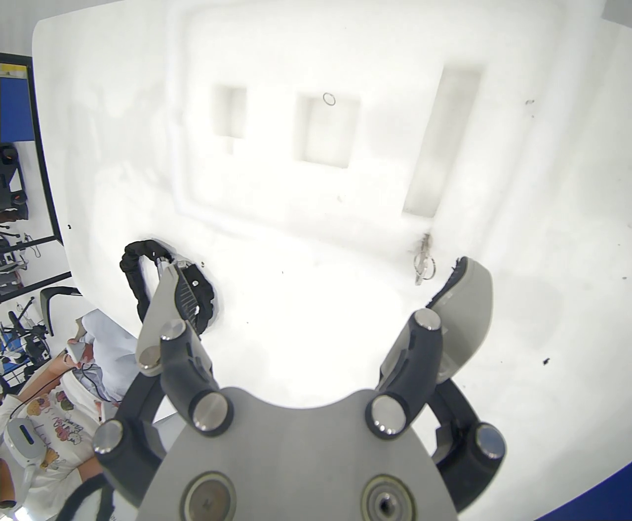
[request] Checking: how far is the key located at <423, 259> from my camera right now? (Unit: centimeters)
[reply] In camera coordinates, the key located at <423, 259> has a depth of 17.5 cm.
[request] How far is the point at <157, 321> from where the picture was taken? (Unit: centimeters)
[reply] Looking through the camera, the point at <157, 321> is about 9.4 cm away.
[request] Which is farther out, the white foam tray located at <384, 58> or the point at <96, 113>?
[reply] Ranking the white foam tray located at <384, 58> and the point at <96, 113> by depth, the farther comes out as the point at <96, 113>.
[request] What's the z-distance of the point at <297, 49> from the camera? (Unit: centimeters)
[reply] The distance from the camera to the point at <297, 49> is 16.5 cm.
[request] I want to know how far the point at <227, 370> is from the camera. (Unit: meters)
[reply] Seen from the camera, the point at <227, 370> lies at a depth of 0.403 m.
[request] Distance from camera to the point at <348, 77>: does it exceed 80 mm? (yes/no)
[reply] Yes
